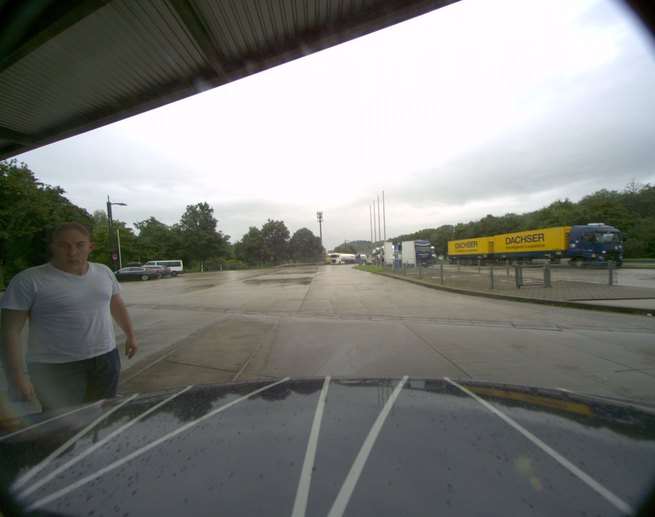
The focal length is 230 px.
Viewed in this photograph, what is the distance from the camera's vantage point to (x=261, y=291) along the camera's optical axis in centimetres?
1241

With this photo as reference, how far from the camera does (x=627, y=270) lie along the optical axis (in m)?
18.1

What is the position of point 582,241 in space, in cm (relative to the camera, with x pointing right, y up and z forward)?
(2236, 176, 2030)

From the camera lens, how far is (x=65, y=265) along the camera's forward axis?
1405mm

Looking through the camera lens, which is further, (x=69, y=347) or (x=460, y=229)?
(x=460, y=229)

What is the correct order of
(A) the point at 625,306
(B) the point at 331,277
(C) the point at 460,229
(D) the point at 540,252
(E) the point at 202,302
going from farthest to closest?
1. (C) the point at 460,229
2. (D) the point at 540,252
3. (B) the point at 331,277
4. (E) the point at 202,302
5. (A) the point at 625,306

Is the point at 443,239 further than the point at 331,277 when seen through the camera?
Yes

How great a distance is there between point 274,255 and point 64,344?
182 ft

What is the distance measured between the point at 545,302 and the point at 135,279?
2933 cm

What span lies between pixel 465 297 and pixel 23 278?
1056 cm

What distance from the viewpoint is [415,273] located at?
14.5 m

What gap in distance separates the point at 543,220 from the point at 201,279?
52981 millimetres

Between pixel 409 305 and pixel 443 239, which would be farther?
pixel 443 239

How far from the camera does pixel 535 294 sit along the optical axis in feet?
27.0

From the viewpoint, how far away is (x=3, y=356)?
1280 mm

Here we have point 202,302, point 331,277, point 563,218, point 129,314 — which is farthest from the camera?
point 563,218

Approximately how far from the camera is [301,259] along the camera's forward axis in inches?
2632

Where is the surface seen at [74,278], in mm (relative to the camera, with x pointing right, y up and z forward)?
(-1620, -108, 1468)

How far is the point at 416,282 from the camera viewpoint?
13401 millimetres

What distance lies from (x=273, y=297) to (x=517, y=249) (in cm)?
2912

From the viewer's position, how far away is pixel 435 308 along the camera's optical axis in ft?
24.3

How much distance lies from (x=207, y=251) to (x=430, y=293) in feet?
141

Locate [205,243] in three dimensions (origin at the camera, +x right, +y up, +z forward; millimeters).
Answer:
(-21811, 2998, 40670)
